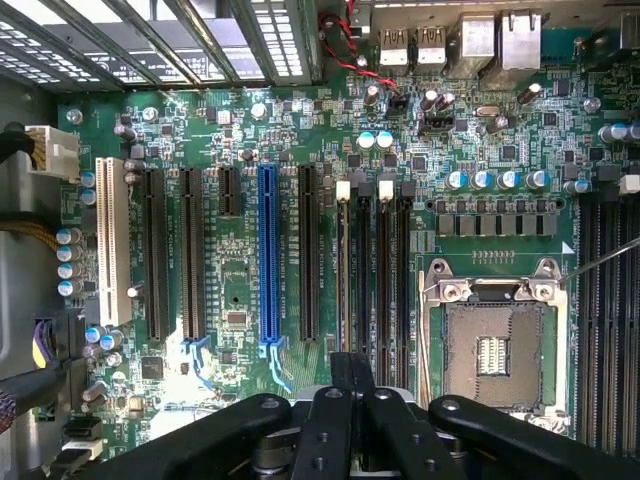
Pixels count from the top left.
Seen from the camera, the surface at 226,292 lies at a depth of two hundred eleven millimetres.
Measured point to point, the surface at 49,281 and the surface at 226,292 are ninety-six millimetres apart.
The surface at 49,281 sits two hundred ten millimetres from the camera.
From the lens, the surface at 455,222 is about two hundred one millimetres away.
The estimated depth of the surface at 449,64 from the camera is one hundred ninety-one millimetres.
